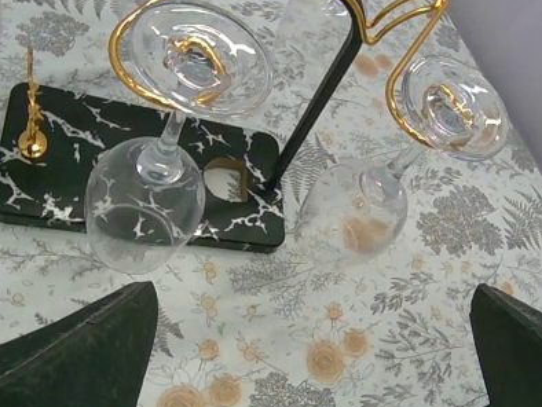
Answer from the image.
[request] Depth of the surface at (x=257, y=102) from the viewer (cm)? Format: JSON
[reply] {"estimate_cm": 26.6}
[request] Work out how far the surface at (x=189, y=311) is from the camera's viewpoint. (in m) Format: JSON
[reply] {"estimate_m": 0.495}
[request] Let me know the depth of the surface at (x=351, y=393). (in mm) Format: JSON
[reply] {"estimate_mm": 513}
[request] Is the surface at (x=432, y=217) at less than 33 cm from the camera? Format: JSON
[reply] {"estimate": false}
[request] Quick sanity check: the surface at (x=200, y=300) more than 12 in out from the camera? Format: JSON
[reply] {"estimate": true}
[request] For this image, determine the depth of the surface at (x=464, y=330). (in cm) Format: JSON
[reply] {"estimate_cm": 60.3}
